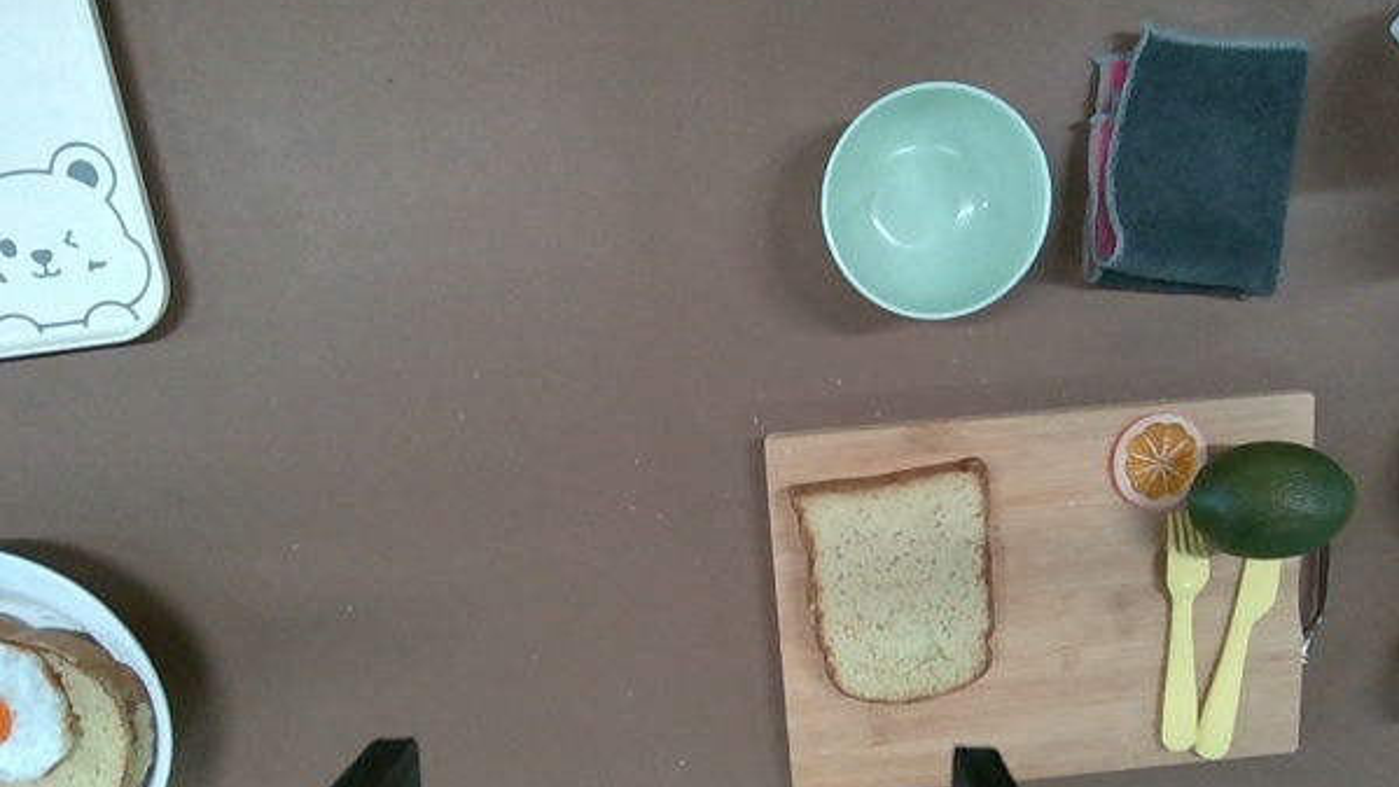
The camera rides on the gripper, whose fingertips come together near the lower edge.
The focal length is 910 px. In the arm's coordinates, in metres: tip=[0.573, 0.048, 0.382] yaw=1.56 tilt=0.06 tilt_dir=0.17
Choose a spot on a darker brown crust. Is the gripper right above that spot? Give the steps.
Darker brown crust: pixel (972, 468)
Spot straight below the gripper: (722, 427)
Error right in the picture ≈ 0.147 m
Error up in the picture ≈ -0.023 m
Picture right, in the arm's axes = (cos(yaw), sin(yaw)) = (cos(1.56), sin(1.56)) = (0.011, 1.000)
Picture up, in the arm's axes = (-sin(yaw), cos(yaw)) = (-1.000, 0.011)
Move = error right × picture right + error up × picture up = 0.147 × (0.011, 1.000) + (-0.023) × (-1.000, 0.011) = (0.025, 0.147) m
Goal = tip + move = (0.573, 0.048) + (0.025, 0.147) = (0.598, 0.195) m
Distance to move = √(0.025² + 0.147²) = 0.149 m
Lined up (within 0.02 m)? 0.149 ≥ 0.02, so no
